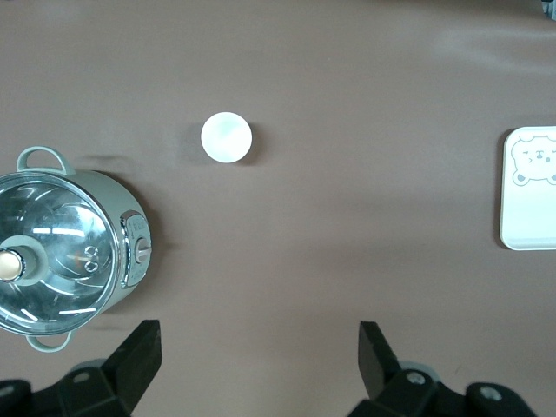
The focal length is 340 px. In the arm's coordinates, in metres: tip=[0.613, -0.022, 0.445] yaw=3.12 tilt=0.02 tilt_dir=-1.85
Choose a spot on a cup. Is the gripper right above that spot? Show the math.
Cup: pixel (228, 136)
Spot straight below the gripper: (274, 229)
Gap right in the image ≈ -0.069 m
Gap up in the image ≈ 0.156 m
Image right, in the arm's axes = (cos(yaw), sin(yaw)) = (cos(3.12), sin(3.12)) = (-1.000, 0.022)
Image up, in the arm's axes = (-sin(yaw), cos(yaw)) = (-0.022, -1.000)
Move = gap right × image right + gap up × image up = -0.069 × (-1.000, 0.022) + 0.156 × (-0.022, -1.000) = (0.066, -0.158) m
New position = tip + move = (0.613, -0.022) + (0.066, -0.158) = (0.679, -0.180) m
Distance to move = √(0.066² + (-0.158)²) = 0.171 m
Lined up (within 0.02 m)? 0.171 ≥ 0.02, so no
